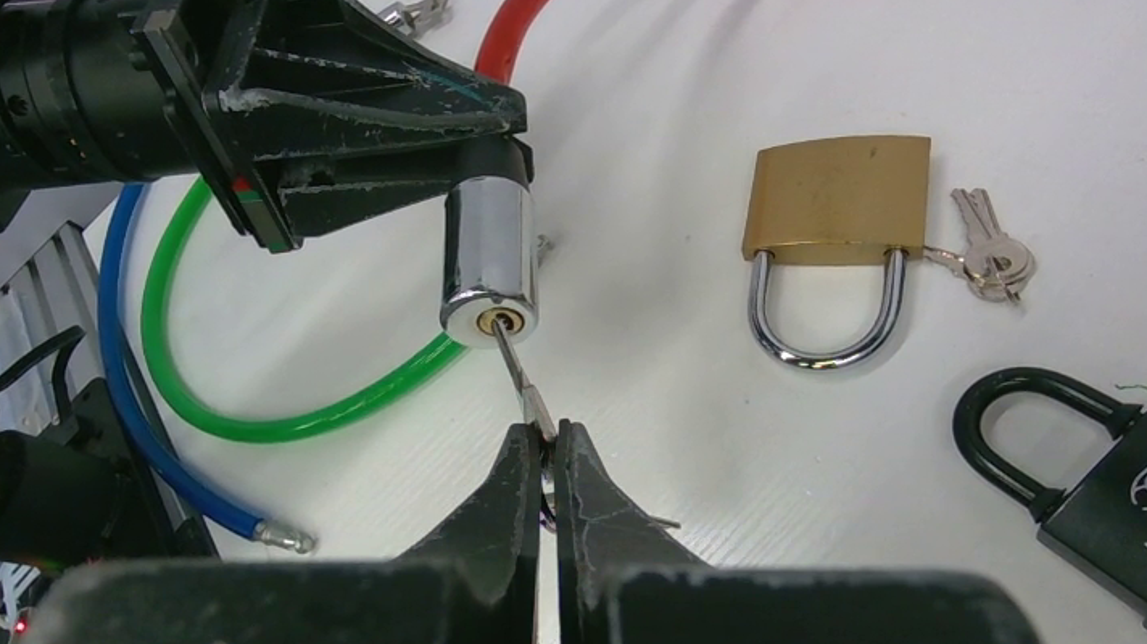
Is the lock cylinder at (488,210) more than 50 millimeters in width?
no

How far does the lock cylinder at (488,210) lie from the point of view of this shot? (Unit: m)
about 0.179 meters

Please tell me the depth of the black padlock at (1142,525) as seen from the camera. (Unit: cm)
about 18.2 centimeters

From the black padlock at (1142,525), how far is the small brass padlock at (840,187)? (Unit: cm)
about 14.9 centimeters

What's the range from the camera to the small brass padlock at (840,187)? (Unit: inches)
about 10.7 inches

